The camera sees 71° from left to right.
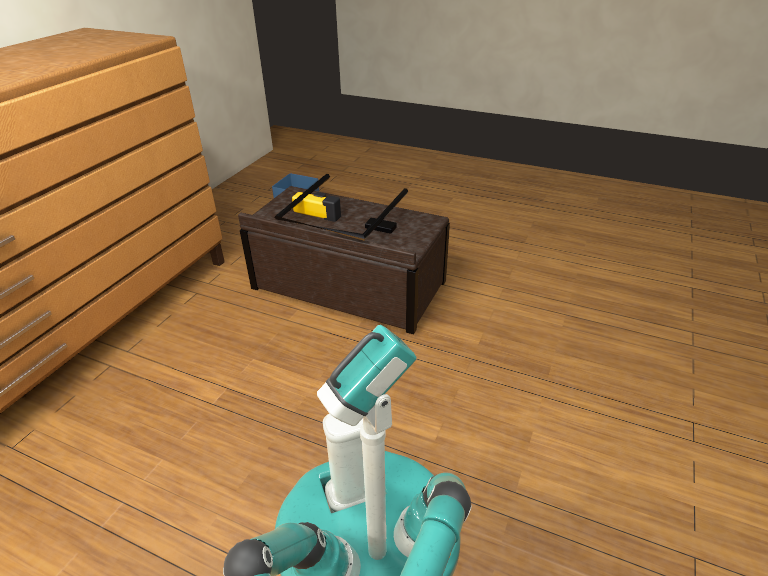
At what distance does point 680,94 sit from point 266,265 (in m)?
5.285

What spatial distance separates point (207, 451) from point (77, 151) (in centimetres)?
178.6

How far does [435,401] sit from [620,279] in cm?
194.8

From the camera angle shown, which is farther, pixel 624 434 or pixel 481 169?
pixel 481 169

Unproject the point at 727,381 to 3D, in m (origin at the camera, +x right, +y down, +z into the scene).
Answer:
(2.105, 0.573, 3.321)

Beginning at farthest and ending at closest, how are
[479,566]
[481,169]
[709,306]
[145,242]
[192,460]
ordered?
[481,169] > [709,306] > [145,242] > [192,460] > [479,566]

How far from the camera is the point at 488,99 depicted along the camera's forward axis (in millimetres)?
7195

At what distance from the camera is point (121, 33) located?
3.518m

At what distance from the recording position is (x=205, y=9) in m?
4.896

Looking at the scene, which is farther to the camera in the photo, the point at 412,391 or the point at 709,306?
the point at 709,306

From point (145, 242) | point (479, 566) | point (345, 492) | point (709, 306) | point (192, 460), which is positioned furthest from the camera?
point (709, 306)

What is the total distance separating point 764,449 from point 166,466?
320.9 cm

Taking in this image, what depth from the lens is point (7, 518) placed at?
2.657 metres

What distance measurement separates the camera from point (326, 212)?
3.801 metres

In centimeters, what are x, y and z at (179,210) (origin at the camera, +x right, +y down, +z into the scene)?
(-142.6, -54.1, 378.1)

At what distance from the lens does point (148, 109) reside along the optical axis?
3334 millimetres

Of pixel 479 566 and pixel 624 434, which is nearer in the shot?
pixel 479 566

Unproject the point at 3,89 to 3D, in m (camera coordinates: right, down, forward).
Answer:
(-1.809, -0.944, 2.578)

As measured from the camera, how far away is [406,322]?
366.5 cm

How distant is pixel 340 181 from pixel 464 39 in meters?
2.824

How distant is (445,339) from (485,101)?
464.9 centimetres

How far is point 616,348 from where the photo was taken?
11.711 ft

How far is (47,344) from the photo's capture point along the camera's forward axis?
307.3 centimetres
